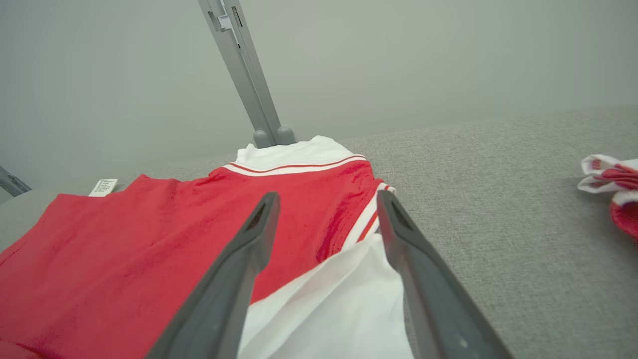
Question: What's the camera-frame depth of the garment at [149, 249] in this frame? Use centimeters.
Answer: 20.0 centimeters.

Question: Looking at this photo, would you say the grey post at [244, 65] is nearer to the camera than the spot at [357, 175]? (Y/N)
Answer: N.

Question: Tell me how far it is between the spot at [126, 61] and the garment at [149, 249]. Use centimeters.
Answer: 55.0 centimeters.

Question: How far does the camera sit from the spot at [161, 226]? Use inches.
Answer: 9.1 inches.

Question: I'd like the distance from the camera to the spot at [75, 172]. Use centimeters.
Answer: 79.8 centimeters.

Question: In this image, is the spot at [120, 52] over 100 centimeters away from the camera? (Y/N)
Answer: N.

